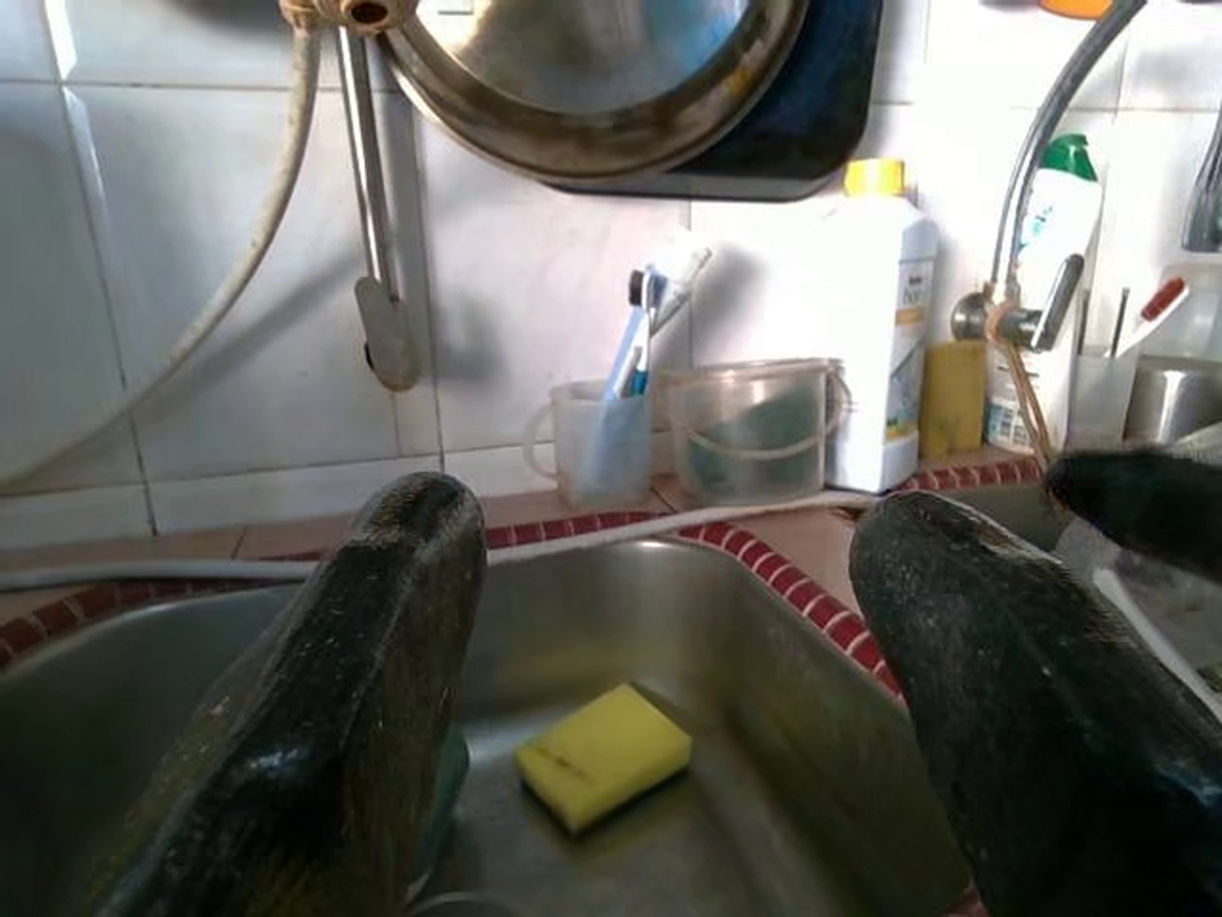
<question>Looking at the yellow sponge, how wide is it?</question>
<answer>3.8 inches</answer>
<question>For this image, determine the depth of the yellow sponge.</question>
<answer>18.4 inches</answer>
